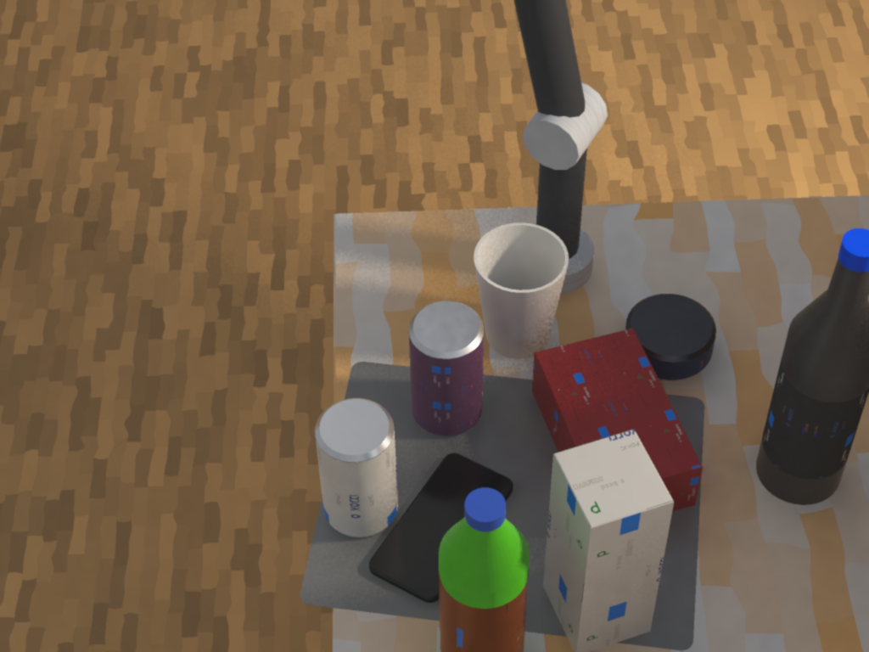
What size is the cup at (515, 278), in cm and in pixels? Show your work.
Actual span ~ 12.8 cm
Opposite edges: (497, 352), (530, 223)
Apparent span = sqrt((530 - 497)**2 + (352 - 223)**2) = 133 px
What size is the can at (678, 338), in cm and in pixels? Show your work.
Actual span ~ 8.7 cm
Opposite edges: (651, 296), (700, 370)
Apparent span = sqrt((700 - 651)**2 + (370 - 296)**2) = 89 px
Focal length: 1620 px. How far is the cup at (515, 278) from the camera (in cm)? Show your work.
Depth = focal length * actual span / apparent span = 1620 * 12.8 / 133 = 155.9 cm
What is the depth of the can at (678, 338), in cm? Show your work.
Depth = focal length * actual span / apparent span = 1620 * 8.7 / 89 = 158.4 cm
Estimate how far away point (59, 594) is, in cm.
218.9
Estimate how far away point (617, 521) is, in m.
1.203
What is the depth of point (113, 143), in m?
2.753
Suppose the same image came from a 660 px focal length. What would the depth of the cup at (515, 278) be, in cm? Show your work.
Depth = focal length * actual span / apparent span = 660 * 12.8 / 133 = 63.5 cm
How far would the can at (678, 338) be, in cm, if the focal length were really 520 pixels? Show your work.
Depth = focal length * actual span / apparent span = 520 * 8.7 / 89 = 50.8 cm
